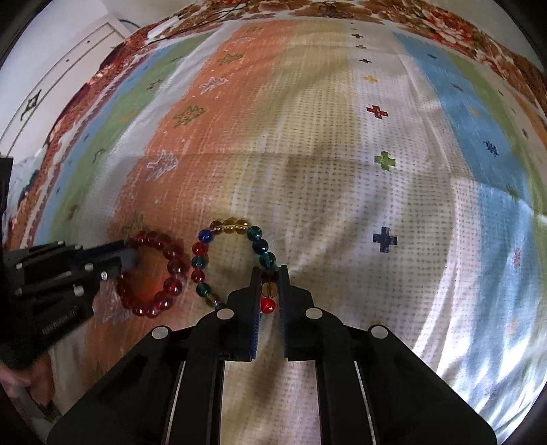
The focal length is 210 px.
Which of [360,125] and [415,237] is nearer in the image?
[415,237]

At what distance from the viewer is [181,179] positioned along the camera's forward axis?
159 mm

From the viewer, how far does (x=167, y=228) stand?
0.145 metres

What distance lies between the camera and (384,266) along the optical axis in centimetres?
10.7

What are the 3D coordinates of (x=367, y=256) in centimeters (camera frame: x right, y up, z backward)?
(5.4, -1.9, -11.1)

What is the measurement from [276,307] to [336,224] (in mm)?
60

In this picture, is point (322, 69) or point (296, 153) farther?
point (322, 69)

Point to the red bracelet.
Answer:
(170,263)

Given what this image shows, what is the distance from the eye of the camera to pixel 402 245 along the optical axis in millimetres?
109

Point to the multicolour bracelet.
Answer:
(236, 225)

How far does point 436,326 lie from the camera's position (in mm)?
86

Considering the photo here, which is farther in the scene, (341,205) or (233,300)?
(341,205)

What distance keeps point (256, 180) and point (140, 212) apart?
0.347ft

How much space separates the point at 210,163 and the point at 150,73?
0.359m

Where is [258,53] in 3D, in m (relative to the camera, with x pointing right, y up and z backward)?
(-0.020, 0.242, -0.226)

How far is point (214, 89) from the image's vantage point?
0.205 m

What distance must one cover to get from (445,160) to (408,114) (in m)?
0.056

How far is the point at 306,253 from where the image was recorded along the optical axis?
11.9 cm

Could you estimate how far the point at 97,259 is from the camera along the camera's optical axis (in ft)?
0.347
